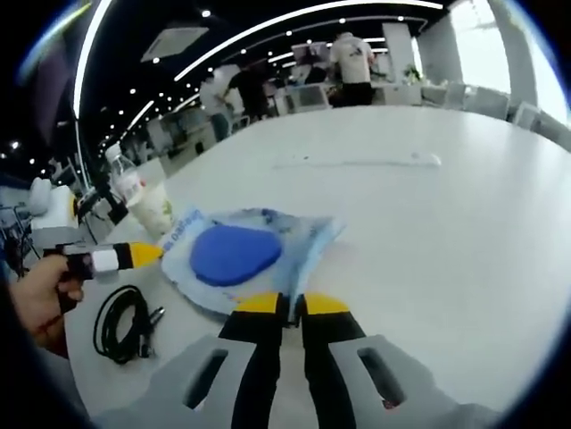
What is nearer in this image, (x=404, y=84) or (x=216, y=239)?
(x=216, y=239)

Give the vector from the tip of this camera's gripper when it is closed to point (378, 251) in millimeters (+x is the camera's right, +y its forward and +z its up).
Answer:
(64, 17, 21)

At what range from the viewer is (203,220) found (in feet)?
0.772

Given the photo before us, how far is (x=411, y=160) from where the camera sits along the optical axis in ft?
0.809

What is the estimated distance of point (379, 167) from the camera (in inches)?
9.93

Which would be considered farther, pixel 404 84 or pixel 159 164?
pixel 404 84

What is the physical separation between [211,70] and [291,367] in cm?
591.0

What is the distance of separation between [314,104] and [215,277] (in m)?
2.483

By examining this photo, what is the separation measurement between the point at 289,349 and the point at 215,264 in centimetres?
10.2

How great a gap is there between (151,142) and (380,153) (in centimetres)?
558.4

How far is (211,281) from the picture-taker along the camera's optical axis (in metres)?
0.150

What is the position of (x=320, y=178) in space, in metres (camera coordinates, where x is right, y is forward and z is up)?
(0.045, 0.269, 0.048)

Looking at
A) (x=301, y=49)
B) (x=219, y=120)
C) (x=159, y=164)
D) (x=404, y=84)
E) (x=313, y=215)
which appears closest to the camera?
(x=313, y=215)

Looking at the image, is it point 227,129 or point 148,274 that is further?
point 227,129

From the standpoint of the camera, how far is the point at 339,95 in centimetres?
202.9

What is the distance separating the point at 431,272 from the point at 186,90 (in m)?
5.898

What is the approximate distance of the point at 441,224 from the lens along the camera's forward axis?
0.461ft

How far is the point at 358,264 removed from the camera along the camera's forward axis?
5.56 inches

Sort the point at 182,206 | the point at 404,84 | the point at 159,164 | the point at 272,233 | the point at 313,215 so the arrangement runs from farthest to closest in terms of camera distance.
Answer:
the point at 404,84 → the point at 159,164 → the point at 182,206 → the point at 313,215 → the point at 272,233

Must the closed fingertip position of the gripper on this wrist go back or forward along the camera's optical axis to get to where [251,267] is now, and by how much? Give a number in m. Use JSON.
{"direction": "forward", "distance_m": 0.025}

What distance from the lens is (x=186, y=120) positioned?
424.2 centimetres

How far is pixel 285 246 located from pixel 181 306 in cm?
12.1

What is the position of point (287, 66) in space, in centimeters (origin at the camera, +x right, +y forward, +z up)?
(-4.7, 435.0, 420.7)

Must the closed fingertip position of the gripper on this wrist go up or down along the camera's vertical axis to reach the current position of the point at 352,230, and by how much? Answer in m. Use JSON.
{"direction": "up", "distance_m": 0.037}

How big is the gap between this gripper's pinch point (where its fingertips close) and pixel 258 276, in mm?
43

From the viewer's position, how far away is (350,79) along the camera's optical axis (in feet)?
5.892

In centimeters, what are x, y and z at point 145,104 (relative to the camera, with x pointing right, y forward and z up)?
(-399.7, 349.5, 298.2)
